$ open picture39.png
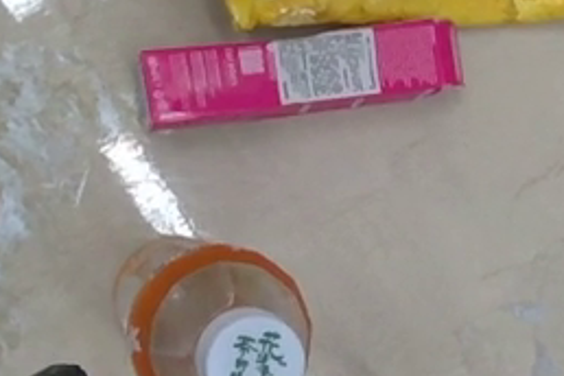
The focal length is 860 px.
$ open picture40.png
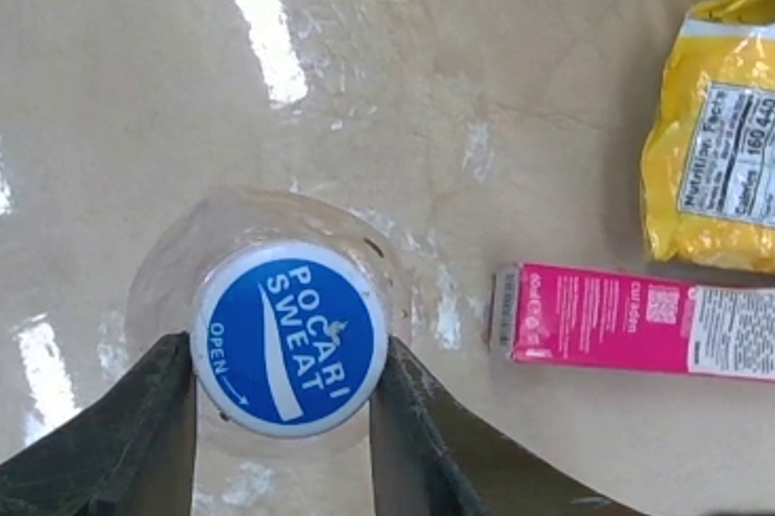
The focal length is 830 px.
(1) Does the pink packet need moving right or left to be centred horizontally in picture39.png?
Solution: Left
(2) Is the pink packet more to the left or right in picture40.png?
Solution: Right
